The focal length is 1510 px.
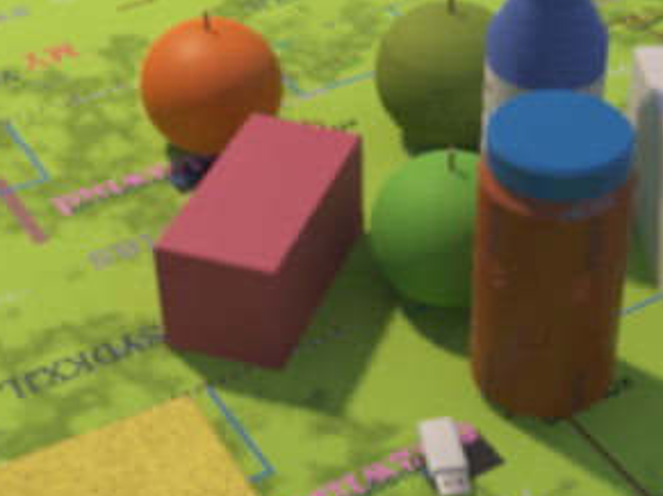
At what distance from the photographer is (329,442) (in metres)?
0.608

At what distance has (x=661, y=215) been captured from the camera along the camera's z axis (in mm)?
661

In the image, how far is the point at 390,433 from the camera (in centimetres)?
61.0

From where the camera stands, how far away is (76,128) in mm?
784

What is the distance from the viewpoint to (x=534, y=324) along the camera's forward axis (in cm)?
57.5

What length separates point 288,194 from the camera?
0.645 meters

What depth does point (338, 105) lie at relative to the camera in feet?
2.611
